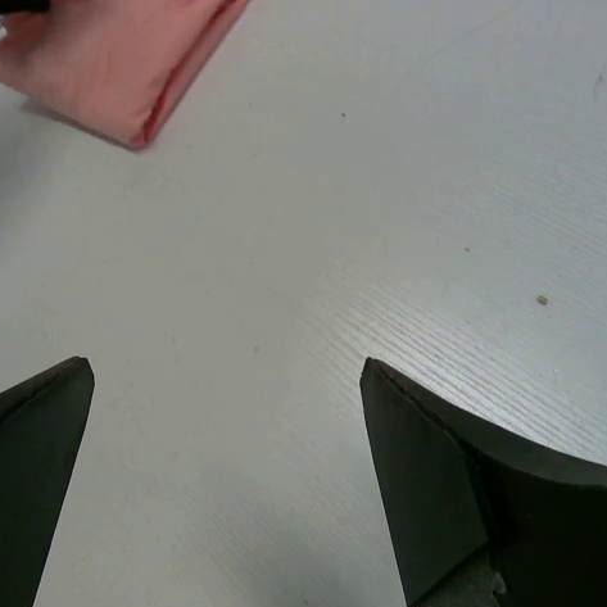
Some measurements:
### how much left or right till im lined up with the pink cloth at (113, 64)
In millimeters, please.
123 mm to the left.

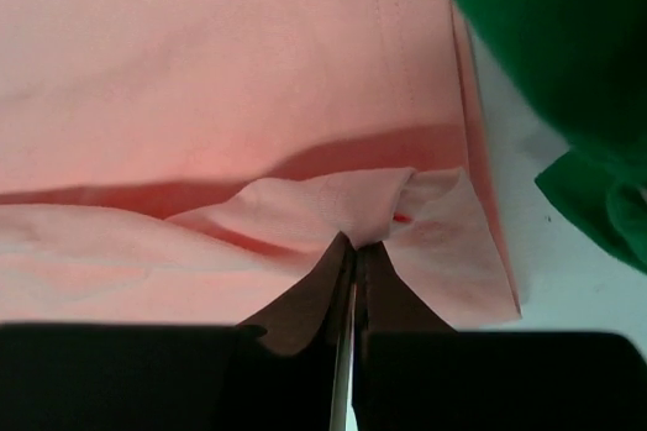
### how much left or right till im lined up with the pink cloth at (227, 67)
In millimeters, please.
51 mm to the left.

